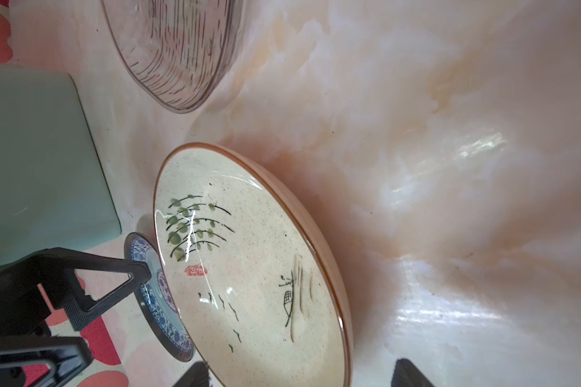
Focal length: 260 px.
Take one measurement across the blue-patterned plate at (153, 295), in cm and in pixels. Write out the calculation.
Actual span ≈ 15.4 cm
Edges: (130, 233), (179, 360)
Apparent span = √((179 − 130)² + (360 − 233)²) = 136 px
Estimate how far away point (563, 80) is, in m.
0.07
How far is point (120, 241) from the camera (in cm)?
39.4
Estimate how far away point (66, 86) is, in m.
0.31
